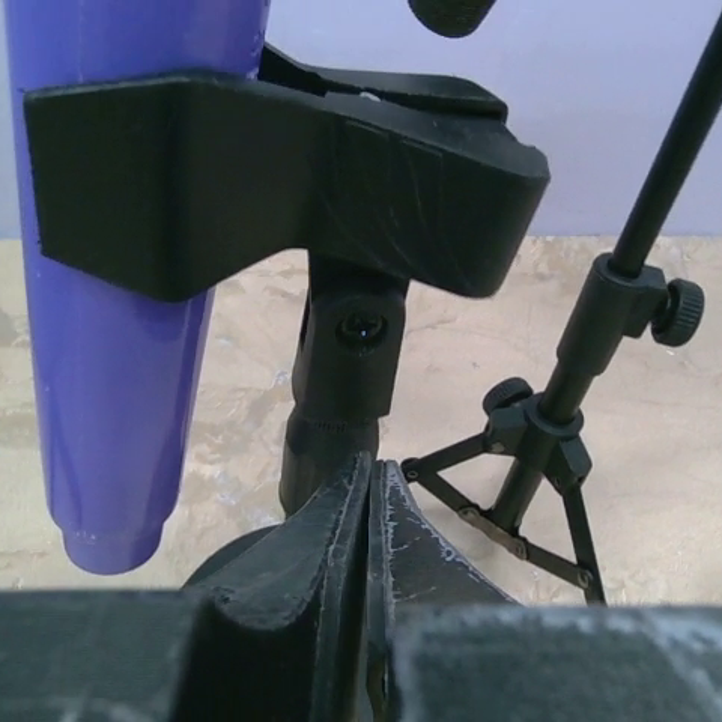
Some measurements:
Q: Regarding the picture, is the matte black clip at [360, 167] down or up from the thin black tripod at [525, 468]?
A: up
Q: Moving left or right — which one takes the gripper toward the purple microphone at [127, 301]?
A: left
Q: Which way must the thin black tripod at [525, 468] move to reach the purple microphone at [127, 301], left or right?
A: left
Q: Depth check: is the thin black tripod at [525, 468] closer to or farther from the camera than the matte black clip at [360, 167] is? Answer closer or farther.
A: farther
